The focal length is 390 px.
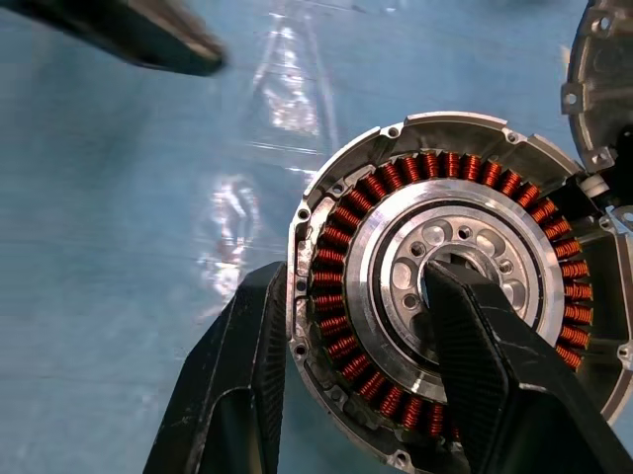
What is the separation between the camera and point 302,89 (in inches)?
6.00

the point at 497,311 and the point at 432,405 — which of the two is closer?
the point at 497,311

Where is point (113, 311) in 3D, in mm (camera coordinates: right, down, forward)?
(-59, 21, 115)

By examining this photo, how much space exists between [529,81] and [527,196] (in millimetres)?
93

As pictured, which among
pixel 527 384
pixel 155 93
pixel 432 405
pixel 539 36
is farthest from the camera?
pixel 539 36

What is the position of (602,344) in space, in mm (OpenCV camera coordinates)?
(79, 28, 104)

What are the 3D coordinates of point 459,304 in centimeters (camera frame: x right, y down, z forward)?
(3.1, 1.4, 8.2)

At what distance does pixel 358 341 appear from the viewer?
0.099 metres

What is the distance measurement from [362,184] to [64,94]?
0.358 feet

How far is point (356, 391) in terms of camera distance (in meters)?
0.098

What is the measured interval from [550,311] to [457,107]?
9.5 cm

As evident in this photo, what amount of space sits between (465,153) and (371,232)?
1.68 inches

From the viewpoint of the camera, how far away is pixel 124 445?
10.4cm

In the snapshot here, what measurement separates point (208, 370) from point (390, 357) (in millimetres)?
51

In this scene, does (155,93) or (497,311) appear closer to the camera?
(497,311)

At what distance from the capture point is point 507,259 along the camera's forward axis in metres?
0.105

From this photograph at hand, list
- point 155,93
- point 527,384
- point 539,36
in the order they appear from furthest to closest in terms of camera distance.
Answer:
point 539,36, point 155,93, point 527,384

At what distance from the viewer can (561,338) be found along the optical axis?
0.104 m

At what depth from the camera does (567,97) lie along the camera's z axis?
0.103m

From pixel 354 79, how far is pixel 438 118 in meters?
0.061

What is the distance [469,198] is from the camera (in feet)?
0.359

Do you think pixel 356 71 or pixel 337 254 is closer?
pixel 337 254

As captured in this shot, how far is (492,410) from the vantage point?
6.3cm
